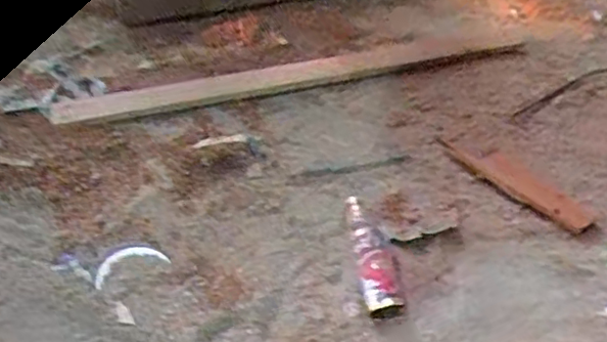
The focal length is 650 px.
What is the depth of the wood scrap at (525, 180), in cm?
59.1
